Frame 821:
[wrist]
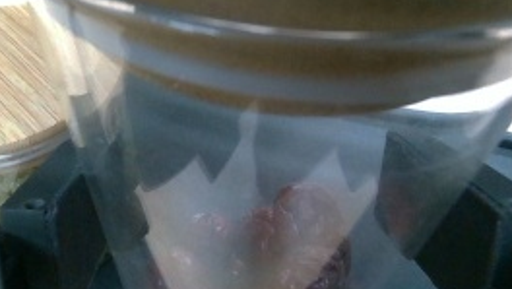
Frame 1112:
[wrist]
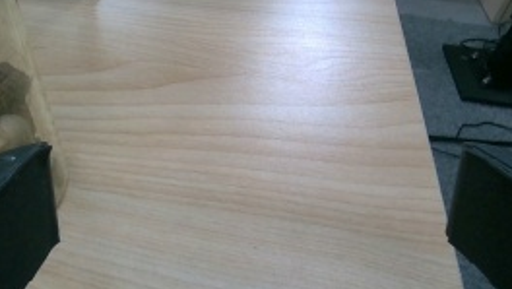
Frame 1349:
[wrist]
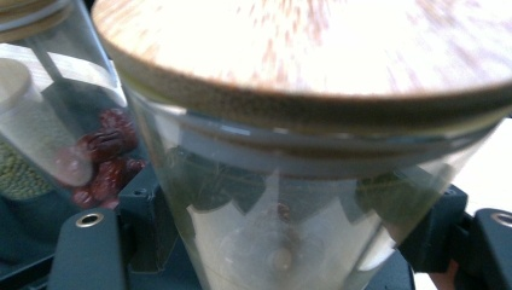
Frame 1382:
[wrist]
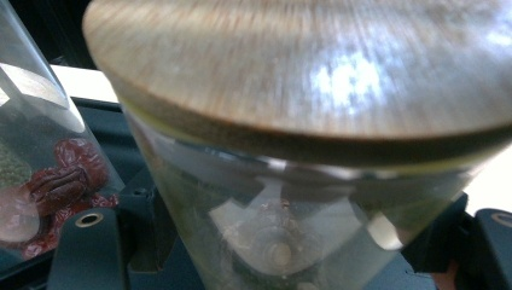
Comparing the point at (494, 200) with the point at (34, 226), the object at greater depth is the point at (494, 200).
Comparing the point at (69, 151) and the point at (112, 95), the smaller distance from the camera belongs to the point at (69, 151).
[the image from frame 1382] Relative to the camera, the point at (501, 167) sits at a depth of 233 millimetres.
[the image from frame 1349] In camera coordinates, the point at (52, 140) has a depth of 140 millimetres.
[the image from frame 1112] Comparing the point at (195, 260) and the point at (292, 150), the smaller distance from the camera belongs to the point at (195, 260).
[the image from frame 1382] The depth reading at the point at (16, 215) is 112 millimetres.
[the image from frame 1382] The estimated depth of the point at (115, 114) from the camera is 261 millimetres.
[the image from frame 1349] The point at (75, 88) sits 133 millimetres from the camera.
